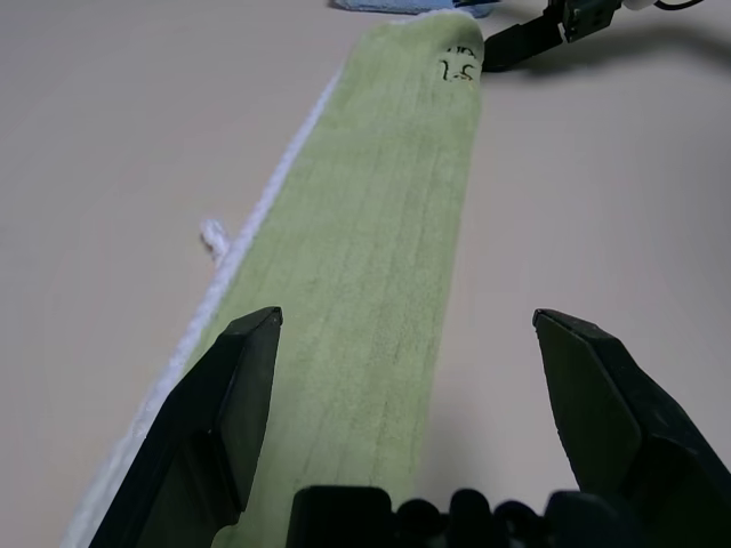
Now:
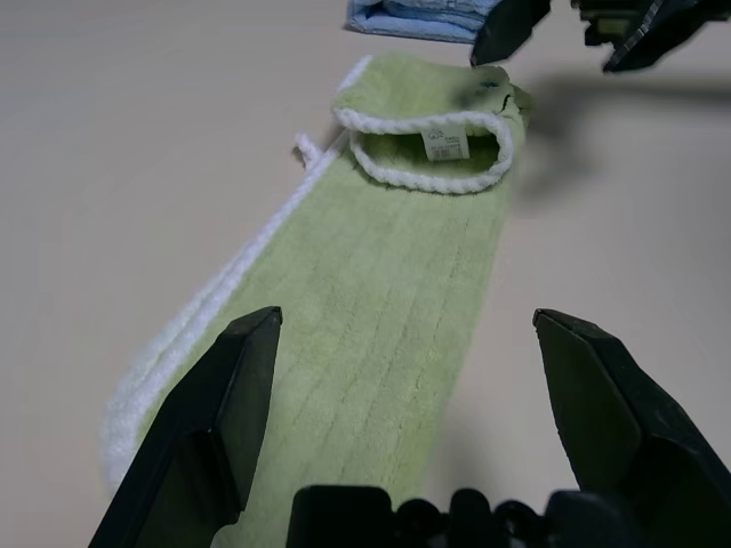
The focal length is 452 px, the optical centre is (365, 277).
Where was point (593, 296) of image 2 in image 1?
[598, 305]
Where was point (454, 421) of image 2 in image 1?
[462, 449]
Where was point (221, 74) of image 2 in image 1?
[205, 66]
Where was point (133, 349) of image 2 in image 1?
[143, 388]
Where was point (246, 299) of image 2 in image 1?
hidden
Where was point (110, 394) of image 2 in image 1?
[126, 436]
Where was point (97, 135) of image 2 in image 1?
[84, 146]
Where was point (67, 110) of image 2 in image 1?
[50, 118]
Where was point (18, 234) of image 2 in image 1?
[17, 265]
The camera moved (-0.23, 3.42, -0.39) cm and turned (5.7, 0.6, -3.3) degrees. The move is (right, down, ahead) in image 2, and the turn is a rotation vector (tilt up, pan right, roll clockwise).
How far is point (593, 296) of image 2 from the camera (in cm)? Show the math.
Same point in image 1: (598, 305)
Lens distortion: small
Corrected for the turn = (598, 305) rotated by (-5.7, -0.6, 3.3) degrees = (592, 364)
Disparity in y = 364 − 296 = 68 px
Pixels from centre = 364 − 277 = 87 px
Depth = (focal length × move down − pixels from centre × move ahead) / disparity = (452 × 3.42 − 87 × (-0.39)) / 68 = (1545.84 − (-33.93)) / 68 = 1579.77 / 68 = 23.2 cm
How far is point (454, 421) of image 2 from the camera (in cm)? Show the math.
Same point in image 1: (462, 449)
Lens distortion: small
Corrected for the turn = (462, 449) rotated by (-5.7, -0.6, 3.3) degrees = (450, 508)
Disparity in y = 508 − 421 = 87 px
Pixels from centre = 508 − 277 = 231 px
Depth = (focal length × move down − pixels from centre × move ahead) / disparity = (452 × 3.42 − 231 × (-0.39)) / 87 = (1545.84 − (-90.09)) / 87 = 1635.93 / 87 = 18.8 cm
